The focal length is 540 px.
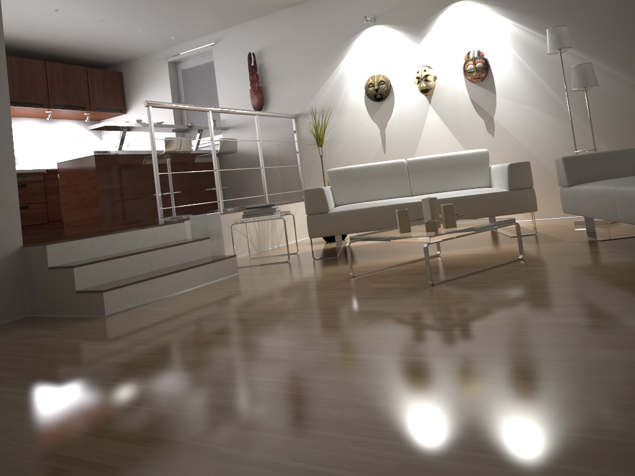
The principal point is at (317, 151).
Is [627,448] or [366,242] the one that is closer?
[627,448]

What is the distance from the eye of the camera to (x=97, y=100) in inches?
304

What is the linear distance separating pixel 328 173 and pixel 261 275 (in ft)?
4.42

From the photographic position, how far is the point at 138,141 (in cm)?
802

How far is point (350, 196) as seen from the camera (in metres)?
4.87

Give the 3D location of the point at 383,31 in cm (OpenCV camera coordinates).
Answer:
(73, -133, 601)

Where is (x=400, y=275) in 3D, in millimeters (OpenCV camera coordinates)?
(492, 739, 3226)

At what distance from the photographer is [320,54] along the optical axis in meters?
6.42

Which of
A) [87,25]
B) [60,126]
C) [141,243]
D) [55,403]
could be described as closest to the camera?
[55,403]

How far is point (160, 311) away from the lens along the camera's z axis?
3061 mm

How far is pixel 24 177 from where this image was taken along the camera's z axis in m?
6.65

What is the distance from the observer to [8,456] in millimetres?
1383

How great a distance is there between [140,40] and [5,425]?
6184 mm

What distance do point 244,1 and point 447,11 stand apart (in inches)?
89.7

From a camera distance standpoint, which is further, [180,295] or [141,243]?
[141,243]

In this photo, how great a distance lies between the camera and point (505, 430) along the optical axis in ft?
3.90

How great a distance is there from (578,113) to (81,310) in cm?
441

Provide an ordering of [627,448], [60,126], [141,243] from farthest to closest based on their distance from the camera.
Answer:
[60,126], [141,243], [627,448]

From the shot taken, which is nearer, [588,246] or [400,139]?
[588,246]

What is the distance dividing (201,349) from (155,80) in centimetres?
624

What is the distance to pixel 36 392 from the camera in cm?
188

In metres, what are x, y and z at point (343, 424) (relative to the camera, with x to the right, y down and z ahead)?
(0.06, 0.67, 1.32)

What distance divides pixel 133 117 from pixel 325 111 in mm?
3292
